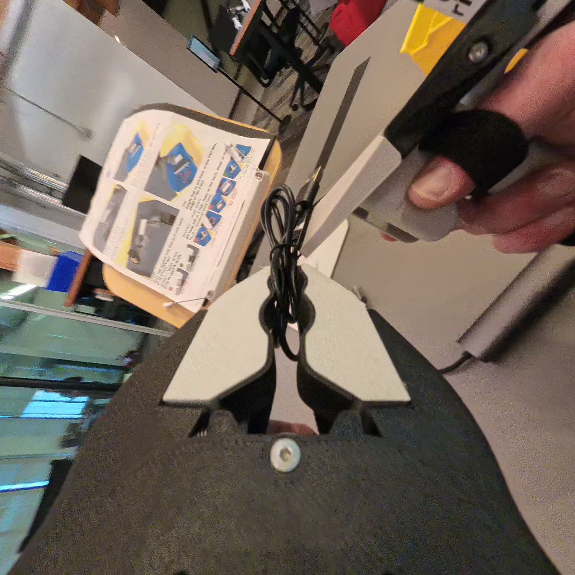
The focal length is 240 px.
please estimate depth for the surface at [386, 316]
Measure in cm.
31.6 cm

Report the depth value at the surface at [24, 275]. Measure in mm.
1265 mm

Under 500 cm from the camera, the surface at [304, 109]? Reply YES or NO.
YES

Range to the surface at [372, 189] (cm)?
11.2 cm

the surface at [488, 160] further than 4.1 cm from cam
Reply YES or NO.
YES

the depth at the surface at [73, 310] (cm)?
466.3 cm

